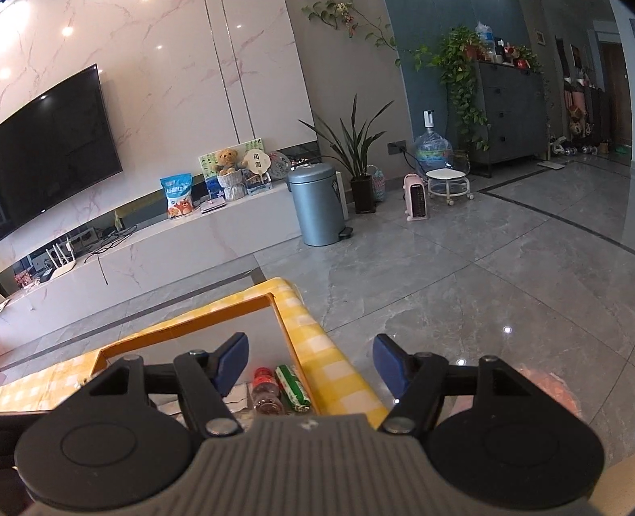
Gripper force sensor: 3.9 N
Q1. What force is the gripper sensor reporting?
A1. 3.9 N

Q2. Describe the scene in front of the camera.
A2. This is a living room with a glossy gray tiled floor, a television on a marble-patterned wall and a long low ledge beneath it holding various items. In the foreground, a table with a checkered cloth has an open bin with a bottle and other things in it. Further back there are potted plants, a trash can, a large water jug, a small round stool and a dark cabinet.

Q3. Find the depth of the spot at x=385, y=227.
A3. Around 161 cm

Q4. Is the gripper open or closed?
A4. The gripper is open.

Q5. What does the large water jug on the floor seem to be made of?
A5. Clear plastic

